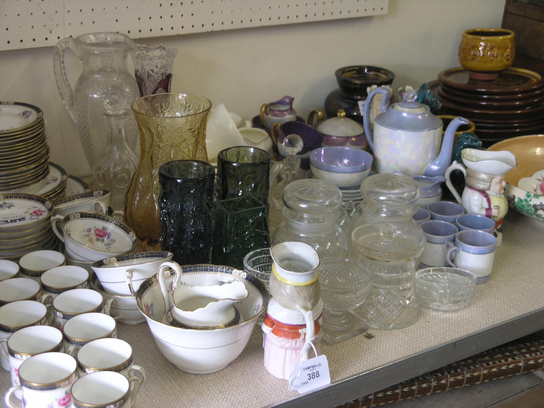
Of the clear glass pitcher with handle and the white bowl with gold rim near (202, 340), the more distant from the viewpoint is the clear glass pitcher with handle.
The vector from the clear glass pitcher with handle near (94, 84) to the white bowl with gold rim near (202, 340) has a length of 52.0 cm.
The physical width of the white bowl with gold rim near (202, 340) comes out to 14.9 cm.
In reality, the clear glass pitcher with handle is 13.1 cm wide.
